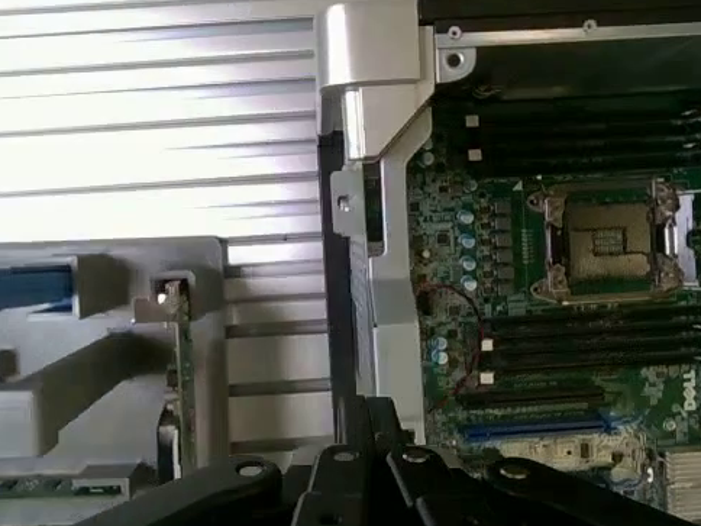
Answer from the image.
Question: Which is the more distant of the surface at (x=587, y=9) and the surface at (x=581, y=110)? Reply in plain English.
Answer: Probably the surface at (x=581, y=110).

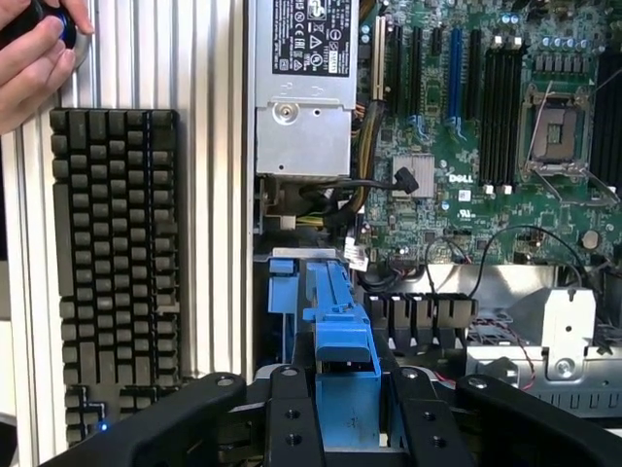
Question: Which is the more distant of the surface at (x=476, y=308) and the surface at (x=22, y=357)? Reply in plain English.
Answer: Probably the surface at (x=22, y=357).

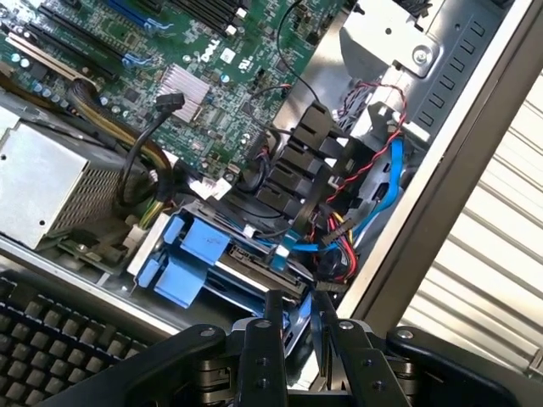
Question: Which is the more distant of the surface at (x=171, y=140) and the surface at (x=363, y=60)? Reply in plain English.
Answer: Probably the surface at (x=171, y=140).

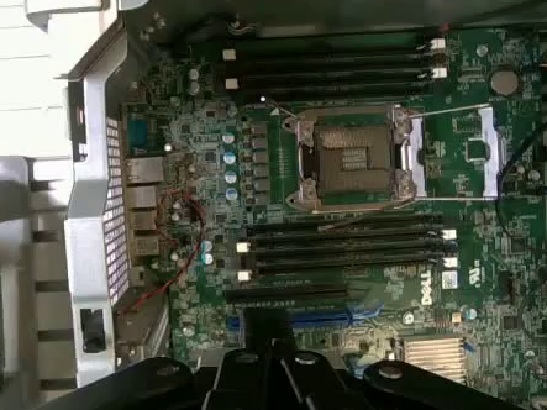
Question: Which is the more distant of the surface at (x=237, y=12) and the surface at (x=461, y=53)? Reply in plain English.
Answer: Probably the surface at (x=461, y=53).

